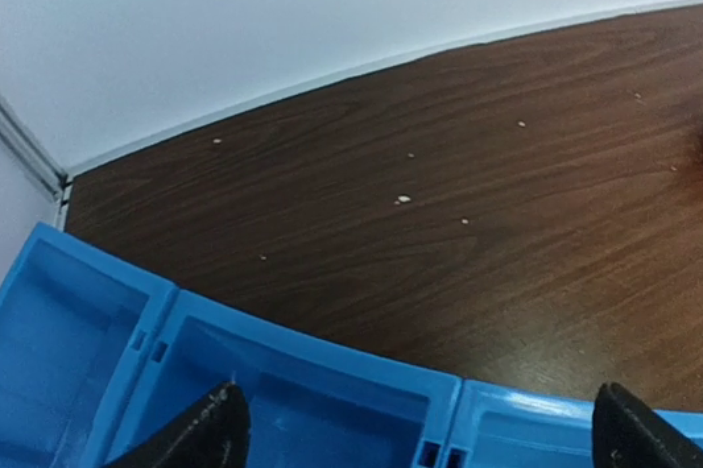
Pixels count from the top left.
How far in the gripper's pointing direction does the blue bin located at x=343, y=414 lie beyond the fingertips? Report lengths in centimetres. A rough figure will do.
12 cm
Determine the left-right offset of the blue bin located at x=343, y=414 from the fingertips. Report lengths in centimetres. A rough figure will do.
5 cm left
